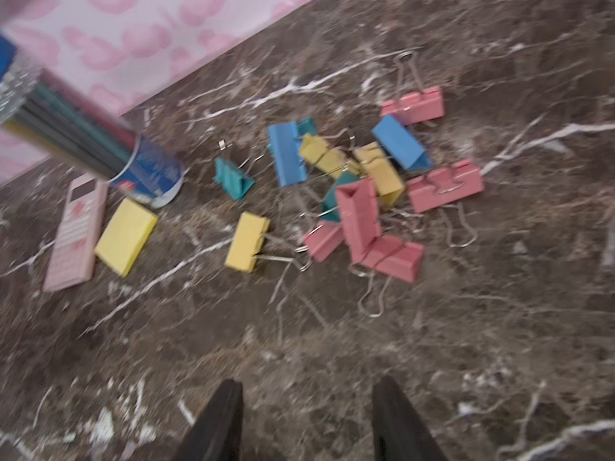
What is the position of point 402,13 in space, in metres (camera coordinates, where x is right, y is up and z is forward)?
(0.102, 0.217, 0.340)

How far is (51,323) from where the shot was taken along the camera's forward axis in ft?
1.409

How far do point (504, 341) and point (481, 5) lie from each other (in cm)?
28.0

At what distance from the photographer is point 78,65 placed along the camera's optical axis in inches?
19.44

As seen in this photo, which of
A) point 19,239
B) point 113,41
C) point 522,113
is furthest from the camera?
point 19,239

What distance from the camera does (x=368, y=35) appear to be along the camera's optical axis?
35.0 centimetres

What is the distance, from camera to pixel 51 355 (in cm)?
41.0

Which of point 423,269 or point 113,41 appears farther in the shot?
point 113,41

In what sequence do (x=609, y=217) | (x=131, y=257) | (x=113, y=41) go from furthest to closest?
(x=113, y=41) > (x=131, y=257) > (x=609, y=217)

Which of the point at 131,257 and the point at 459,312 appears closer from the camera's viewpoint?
the point at 459,312

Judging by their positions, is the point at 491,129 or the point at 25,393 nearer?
the point at 491,129

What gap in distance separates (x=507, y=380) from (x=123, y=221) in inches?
16.88

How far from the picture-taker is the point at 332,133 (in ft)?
1.083

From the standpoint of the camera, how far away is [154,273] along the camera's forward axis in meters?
0.377

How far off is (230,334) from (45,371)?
0.912ft

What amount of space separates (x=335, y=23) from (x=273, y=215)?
0.233 m

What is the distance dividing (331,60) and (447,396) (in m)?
0.322

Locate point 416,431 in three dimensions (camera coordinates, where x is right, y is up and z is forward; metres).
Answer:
(0.024, -0.041, 0.075)

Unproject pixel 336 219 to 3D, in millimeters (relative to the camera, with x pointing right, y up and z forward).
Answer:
(23, 9, 267)

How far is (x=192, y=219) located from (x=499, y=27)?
0.356 metres

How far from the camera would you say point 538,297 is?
21.7 centimetres

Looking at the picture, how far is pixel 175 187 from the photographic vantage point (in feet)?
1.306

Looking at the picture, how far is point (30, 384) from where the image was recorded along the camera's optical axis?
40.9 cm
